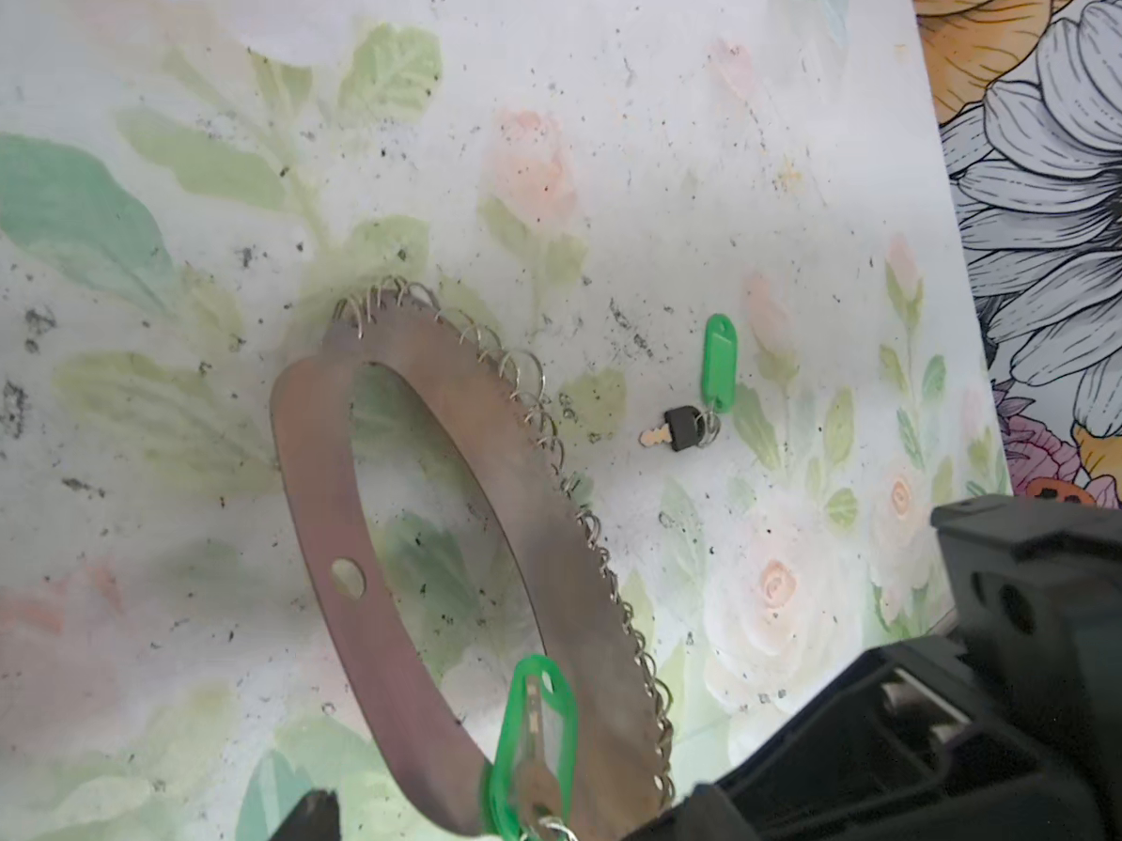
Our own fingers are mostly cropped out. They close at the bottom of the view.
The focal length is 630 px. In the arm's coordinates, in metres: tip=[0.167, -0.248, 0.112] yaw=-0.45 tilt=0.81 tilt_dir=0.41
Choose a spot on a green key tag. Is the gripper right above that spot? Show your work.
Green key tag: pixel (721, 336)
Going straight down, the gripper lands at: (306, 690)
Offset right in the picture ≈ 0.203 m
Offset up in the picture ≈ 0.137 m
Picture right, in the arm's axes = (cos(yaw), sin(yaw)) = (cos(-0.45), sin(-0.45)) = (0.900, -0.435)
Picture up, in the arm's axes = (-sin(yaw), cos(yaw)) = (0.435, 0.900)
Move = offset right × picture right + offset up × picture up = 0.203 × (0.900, -0.435) + 0.137 × (0.435, 0.900) = (0.242, 0.035) m
Target = tip + move = (0.167, -0.248) + (0.242, 0.035) = (0.409, -0.213) m
Distance to move = √(0.242² + 0.035²) = 0.245 m
Lined up (within 0.02 m)? 0.245 ≥ 0.02, so no
